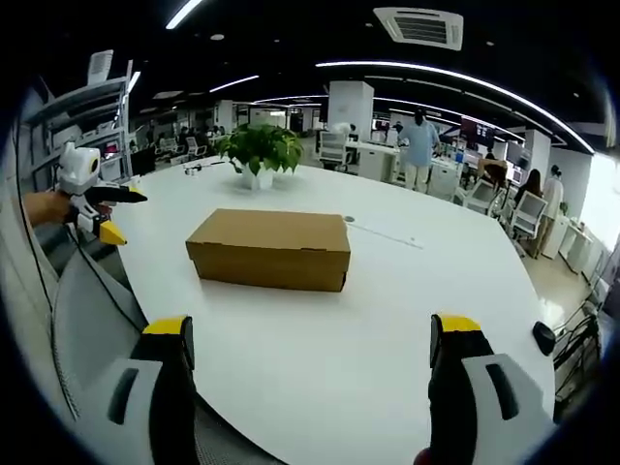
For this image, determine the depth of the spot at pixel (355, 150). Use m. The spot at pixel (355, 150) has a depth from the camera of 3.585 meters.
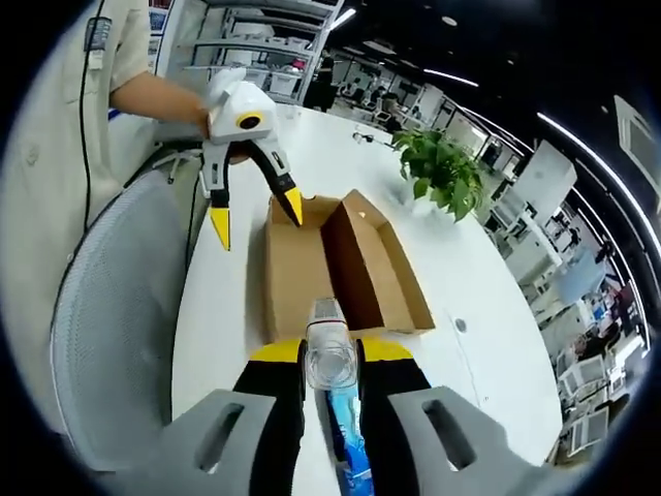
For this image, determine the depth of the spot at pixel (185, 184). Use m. The spot at pixel (185, 184) has a depth from the camera of 1.515 meters.
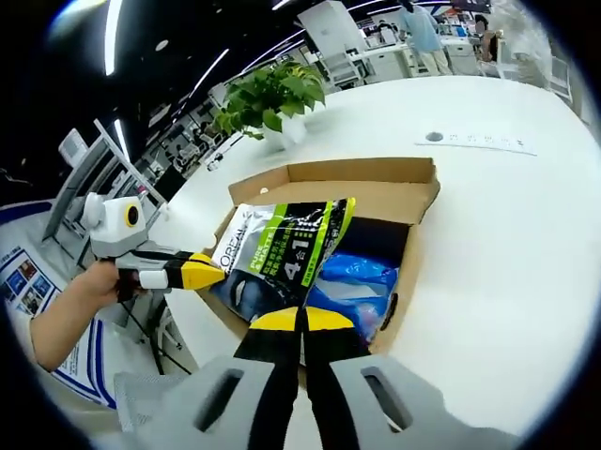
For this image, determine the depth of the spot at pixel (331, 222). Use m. The spot at pixel (331, 222) has a depth from the camera of 0.151 meters.
